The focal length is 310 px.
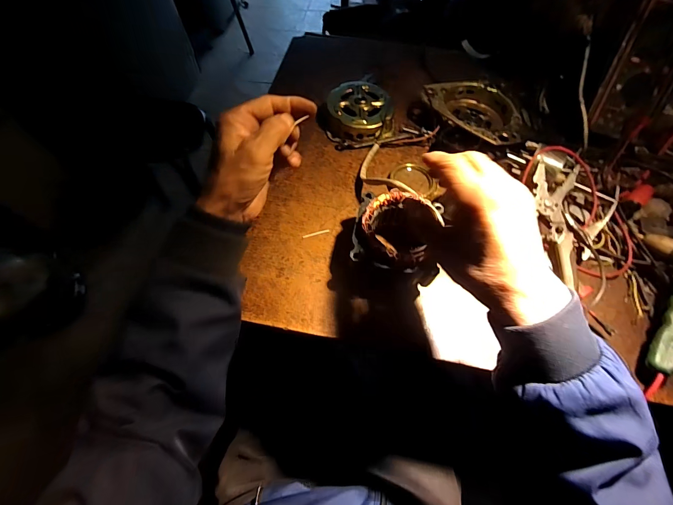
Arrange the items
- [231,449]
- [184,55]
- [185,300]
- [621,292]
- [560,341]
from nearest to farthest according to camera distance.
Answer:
1. [560,341]
2. [185,300]
3. [621,292]
4. [231,449]
5. [184,55]

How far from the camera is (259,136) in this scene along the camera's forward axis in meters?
0.27

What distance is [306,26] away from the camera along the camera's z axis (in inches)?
89.61

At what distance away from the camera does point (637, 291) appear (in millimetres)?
400

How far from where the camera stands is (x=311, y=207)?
17.47 inches

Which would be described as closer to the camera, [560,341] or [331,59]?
[560,341]

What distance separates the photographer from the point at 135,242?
68.70 inches

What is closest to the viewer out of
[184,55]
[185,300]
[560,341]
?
[560,341]

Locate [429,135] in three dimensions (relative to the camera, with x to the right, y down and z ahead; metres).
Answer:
(0.153, -0.192, 0.505)

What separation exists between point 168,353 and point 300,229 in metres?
0.22

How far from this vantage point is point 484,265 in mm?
228

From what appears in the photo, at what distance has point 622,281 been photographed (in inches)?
15.90

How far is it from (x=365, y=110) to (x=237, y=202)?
31.4 cm

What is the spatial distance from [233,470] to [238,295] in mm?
415

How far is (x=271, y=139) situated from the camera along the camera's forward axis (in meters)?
0.27

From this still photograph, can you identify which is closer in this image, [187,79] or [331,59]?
[331,59]

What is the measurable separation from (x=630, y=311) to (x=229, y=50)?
245.2 cm

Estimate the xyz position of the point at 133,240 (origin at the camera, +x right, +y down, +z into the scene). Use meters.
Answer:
(-1.146, -0.068, 1.735)

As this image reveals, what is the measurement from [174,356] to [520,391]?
11.32 inches

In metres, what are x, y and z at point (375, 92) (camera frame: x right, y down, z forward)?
(0.065, -0.269, 0.516)

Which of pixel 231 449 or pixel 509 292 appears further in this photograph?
pixel 231 449

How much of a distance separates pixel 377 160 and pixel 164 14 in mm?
1795

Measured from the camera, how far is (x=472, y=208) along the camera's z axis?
8.75 inches
